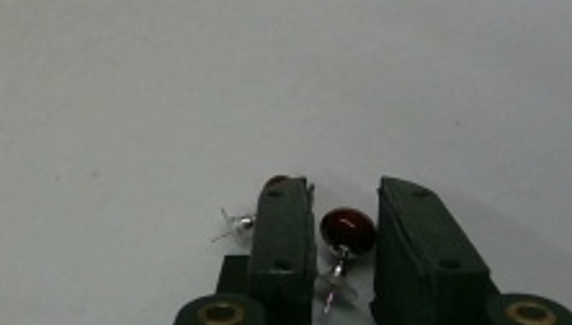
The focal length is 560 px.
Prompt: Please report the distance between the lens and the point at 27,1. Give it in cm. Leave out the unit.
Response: 17

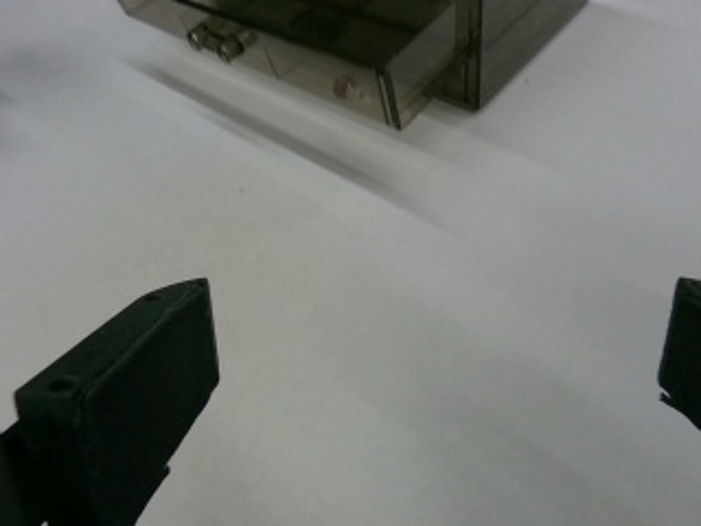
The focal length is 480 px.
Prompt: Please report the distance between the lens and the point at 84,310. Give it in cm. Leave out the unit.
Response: 23

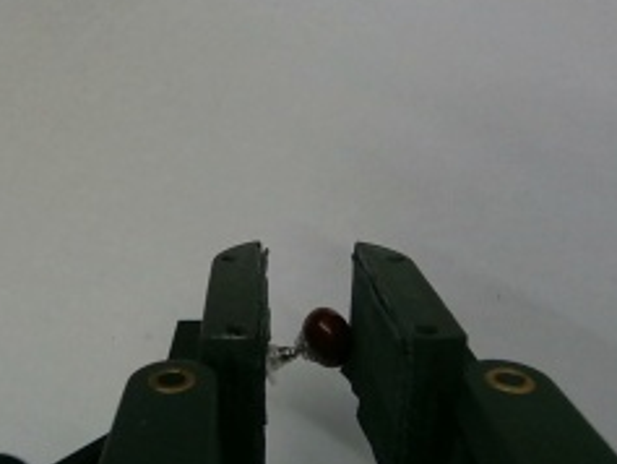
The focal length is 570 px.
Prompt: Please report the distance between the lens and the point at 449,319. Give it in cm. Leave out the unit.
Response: 8

